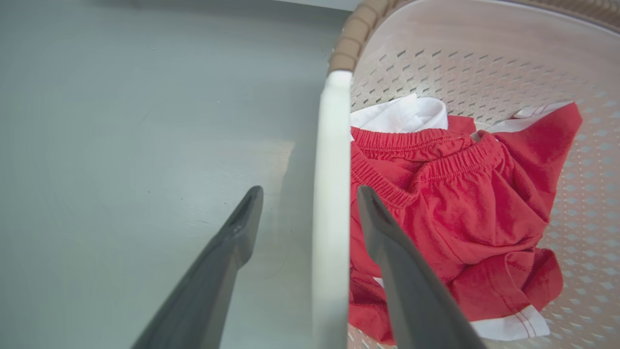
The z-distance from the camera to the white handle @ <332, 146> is 3.2 in.
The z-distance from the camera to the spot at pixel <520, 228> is 7.1 in.
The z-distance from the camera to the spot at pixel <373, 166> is 6.5 in.
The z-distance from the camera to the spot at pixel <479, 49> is 5.7 in.
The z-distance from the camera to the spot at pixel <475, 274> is 7.5 in.
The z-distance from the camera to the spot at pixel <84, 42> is 7.8 in.
